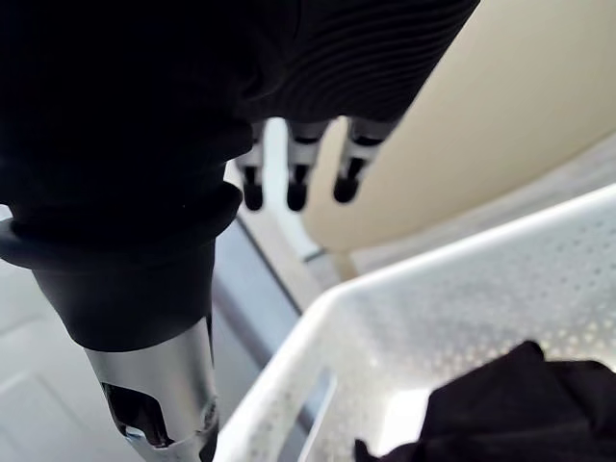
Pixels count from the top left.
1. What's the z-distance of pixel [573, 236] from the camera, in m? Leave out the unit.
0.208
2. What is the depth value of pixel [185, 298], in m? Leave out the unit.
0.067
3. Does the camera see pixel [199, 267] at a greater distance than pixel [393, 141]? Answer yes or no.
no
